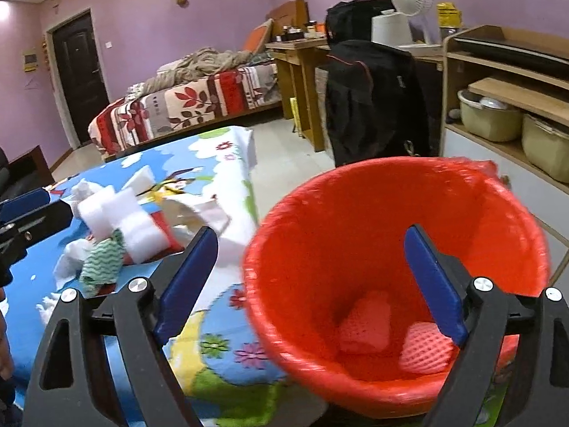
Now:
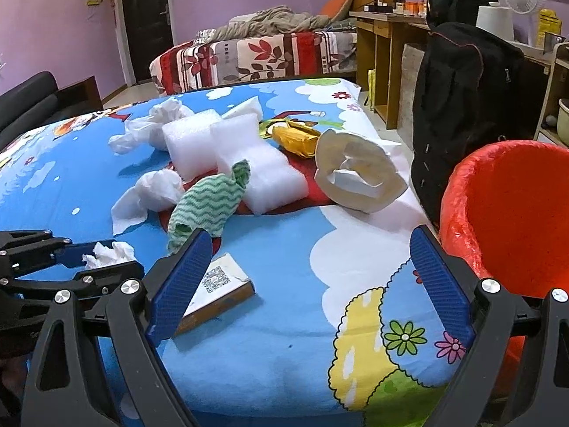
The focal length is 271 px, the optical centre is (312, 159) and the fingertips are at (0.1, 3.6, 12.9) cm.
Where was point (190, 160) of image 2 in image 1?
[96, 229]
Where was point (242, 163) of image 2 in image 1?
[117, 230]
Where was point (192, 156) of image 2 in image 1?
[95, 226]
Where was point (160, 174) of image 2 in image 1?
[74, 243]
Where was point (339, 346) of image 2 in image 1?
[174, 350]
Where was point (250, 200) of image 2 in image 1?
[130, 254]
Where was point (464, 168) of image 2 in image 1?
[278, 207]
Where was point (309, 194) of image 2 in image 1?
[171, 244]
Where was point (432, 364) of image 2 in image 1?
[231, 367]
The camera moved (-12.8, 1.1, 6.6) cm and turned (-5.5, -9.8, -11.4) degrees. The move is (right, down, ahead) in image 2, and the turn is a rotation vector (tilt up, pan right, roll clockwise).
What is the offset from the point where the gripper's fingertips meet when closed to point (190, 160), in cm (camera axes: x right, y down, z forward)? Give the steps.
In image 1: (96, 229)
Lens distortion: too large to triangulate
Depth by eye ≈ 26.8 cm
Right of the camera ≈ -13.0 cm
Down from the camera ≈ 0.1 cm
From the fingertips = (right, down, depth) - fingertips = (-13.0, 0.1, 26.8) - (0.1, 3.6, 12.9) = (-13.1, -3.5, 13.9) cm
Is that point where the fingertips would close? no
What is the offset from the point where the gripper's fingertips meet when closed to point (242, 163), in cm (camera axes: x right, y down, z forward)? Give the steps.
In image 1: (117, 230)
Lens distortion: too large to triangulate
Depth by eye ≈ 21.1 cm
Right of the camera ≈ -5.6 cm
Down from the camera ≈ 0.3 cm
From the fingertips = (right, down, depth) - fingertips = (-5.6, 0.3, 21.1) - (0.1, 3.6, 12.9) = (-5.7, -3.3, 8.2) cm
Is that point where the fingertips would close? no
